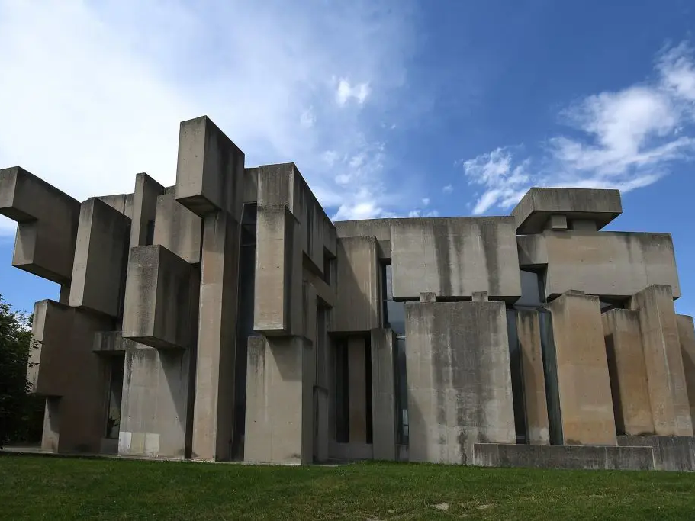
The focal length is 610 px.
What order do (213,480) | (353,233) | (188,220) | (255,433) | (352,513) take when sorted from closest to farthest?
(352,513)
(213,480)
(255,433)
(188,220)
(353,233)

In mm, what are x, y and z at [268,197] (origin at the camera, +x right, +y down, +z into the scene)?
(-2829, -2257, 21705)

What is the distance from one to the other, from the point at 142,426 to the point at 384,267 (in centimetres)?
1223

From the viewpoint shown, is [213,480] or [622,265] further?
[622,265]

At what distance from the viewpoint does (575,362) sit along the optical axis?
2206cm

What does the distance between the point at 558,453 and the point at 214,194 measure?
1360 centimetres

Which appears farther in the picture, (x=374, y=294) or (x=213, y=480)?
(x=374, y=294)

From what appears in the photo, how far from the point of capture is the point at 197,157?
20.0m

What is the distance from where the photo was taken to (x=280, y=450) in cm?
1846

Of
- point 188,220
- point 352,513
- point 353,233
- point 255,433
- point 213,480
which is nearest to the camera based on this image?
point 352,513

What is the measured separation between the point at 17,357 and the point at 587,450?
59.7ft

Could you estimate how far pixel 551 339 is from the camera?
24071 millimetres

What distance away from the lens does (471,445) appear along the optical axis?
21.2m

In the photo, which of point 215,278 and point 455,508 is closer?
point 455,508

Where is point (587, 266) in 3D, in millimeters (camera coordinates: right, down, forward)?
(10031, 255, 25562)

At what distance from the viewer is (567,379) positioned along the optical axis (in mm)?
22054

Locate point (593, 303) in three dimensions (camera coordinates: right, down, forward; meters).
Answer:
(9.16, 1.59, 22.85)

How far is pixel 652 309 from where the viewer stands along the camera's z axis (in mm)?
23030

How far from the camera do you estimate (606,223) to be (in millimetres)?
27155

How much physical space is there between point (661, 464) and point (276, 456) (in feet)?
38.8

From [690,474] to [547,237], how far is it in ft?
40.0

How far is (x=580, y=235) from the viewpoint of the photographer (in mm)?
25920

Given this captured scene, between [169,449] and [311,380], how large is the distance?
528cm
